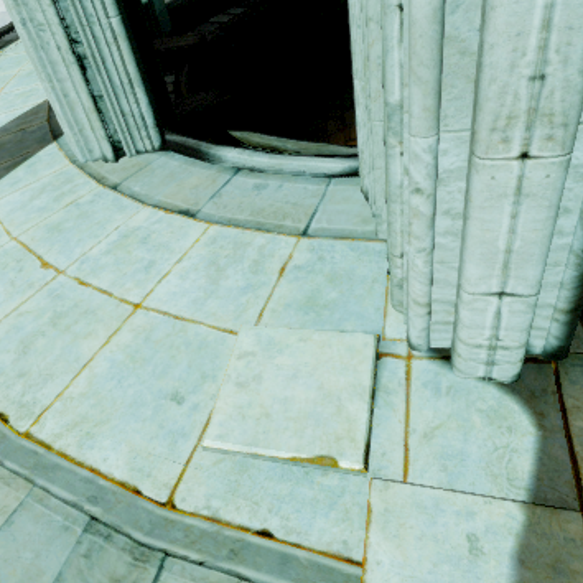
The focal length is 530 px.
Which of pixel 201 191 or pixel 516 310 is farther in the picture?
pixel 201 191

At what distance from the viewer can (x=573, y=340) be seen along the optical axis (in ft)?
9.48

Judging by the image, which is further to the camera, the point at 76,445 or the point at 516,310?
the point at 76,445

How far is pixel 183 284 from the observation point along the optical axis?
3568mm

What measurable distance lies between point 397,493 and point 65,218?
3493 mm

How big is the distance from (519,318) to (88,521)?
2171 mm

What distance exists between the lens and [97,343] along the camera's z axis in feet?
10.7

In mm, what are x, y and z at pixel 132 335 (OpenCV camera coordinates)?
(-1032, 278, 3288)

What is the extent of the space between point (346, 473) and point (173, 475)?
0.83 m

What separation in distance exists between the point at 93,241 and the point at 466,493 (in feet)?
10.3

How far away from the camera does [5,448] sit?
9.17 ft

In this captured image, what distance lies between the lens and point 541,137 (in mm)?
1827

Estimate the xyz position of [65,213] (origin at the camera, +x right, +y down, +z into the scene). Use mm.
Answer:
(-2037, -703, 4445)

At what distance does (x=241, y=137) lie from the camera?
231 inches

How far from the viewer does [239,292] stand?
11.3ft

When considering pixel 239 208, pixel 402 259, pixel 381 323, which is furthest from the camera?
pixel 239 208

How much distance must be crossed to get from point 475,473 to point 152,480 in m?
1.48

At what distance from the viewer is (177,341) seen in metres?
3.20

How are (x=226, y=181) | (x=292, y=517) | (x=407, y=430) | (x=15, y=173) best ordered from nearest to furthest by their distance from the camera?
1. (x=292, y=517)
2. (x=407, y=430)
3. (x=226, y=181)
4. (x=15, y=173)

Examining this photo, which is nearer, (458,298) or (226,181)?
(458,298)

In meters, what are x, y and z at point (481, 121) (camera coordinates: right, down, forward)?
(0.61, -0.57, 1.83)

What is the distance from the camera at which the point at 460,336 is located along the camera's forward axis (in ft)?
8.52

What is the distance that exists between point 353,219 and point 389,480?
1.89 meters
